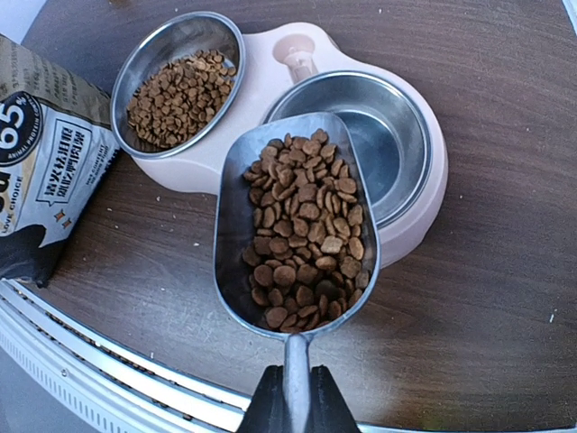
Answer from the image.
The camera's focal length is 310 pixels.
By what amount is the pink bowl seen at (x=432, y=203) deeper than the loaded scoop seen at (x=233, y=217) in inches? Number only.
2.1
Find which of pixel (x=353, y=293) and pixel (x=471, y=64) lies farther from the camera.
pixel (x=471, y=64)
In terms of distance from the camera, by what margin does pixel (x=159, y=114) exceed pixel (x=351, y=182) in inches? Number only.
4.4
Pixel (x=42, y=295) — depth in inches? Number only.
11.9
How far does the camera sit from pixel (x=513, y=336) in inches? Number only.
7.4
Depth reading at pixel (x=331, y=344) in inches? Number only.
8.7
